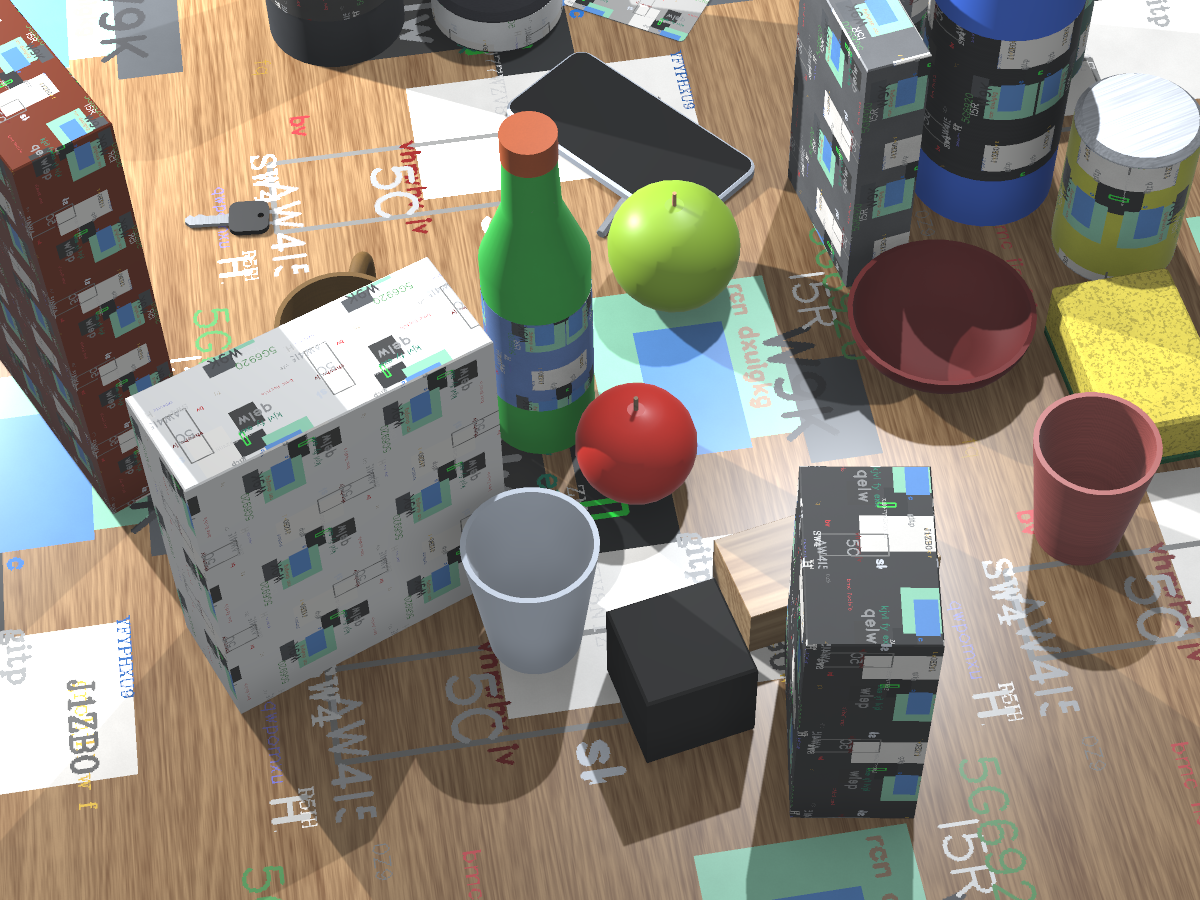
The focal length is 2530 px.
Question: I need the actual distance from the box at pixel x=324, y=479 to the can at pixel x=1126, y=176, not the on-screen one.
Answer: 1.6 feet

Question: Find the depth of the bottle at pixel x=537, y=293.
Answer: 4.3 feet

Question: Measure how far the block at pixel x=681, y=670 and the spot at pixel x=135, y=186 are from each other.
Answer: 1.7 feet

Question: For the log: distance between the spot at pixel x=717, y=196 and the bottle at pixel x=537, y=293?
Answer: 0.6 feet

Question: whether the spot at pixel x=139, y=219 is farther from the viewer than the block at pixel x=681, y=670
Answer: Yes

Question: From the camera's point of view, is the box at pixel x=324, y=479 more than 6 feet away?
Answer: No

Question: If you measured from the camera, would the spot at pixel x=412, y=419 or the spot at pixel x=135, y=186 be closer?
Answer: The spot at pixel x=412, y=419

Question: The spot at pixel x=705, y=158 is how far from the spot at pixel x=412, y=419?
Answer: 1.3 feet

